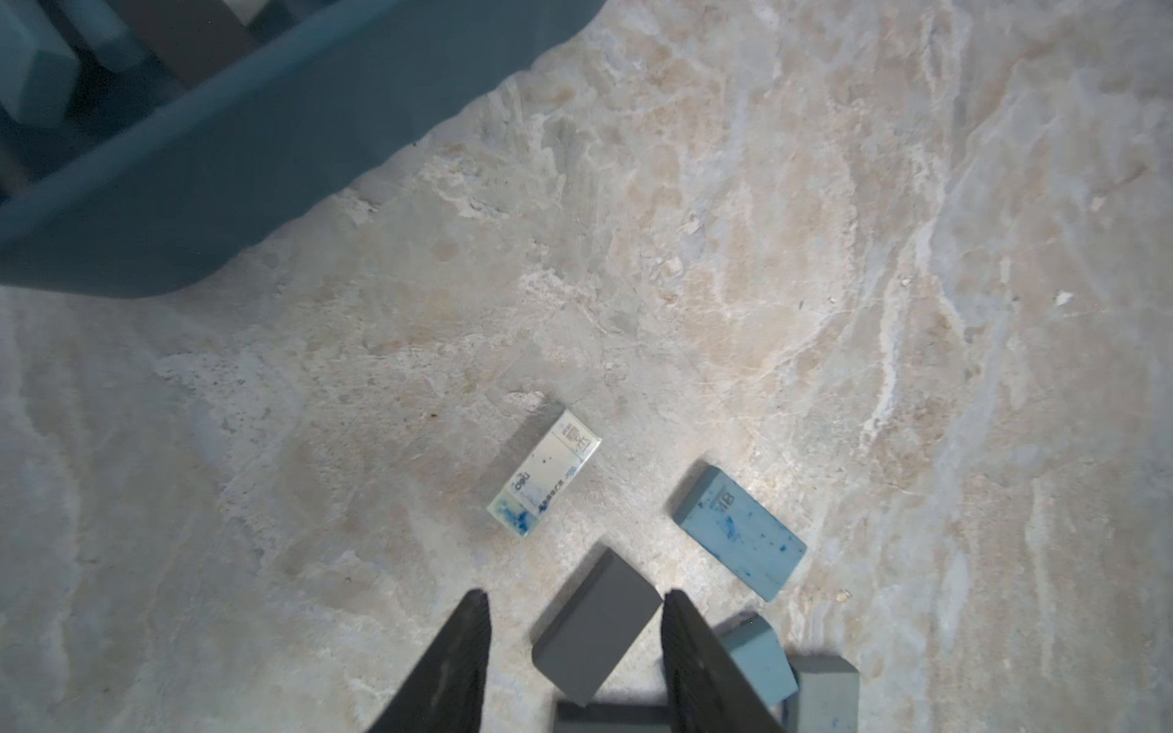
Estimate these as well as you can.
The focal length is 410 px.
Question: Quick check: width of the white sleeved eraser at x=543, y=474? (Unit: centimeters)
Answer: 1.6 cm.

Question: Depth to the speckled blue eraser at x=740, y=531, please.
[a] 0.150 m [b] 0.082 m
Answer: a

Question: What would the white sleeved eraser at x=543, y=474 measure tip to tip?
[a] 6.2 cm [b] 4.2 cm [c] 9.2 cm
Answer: b

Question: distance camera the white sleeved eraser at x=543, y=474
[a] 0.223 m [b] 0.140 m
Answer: b

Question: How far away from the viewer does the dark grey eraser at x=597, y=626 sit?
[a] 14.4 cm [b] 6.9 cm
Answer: a

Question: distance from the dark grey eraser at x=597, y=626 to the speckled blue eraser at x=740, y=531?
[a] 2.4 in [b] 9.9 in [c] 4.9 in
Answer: a

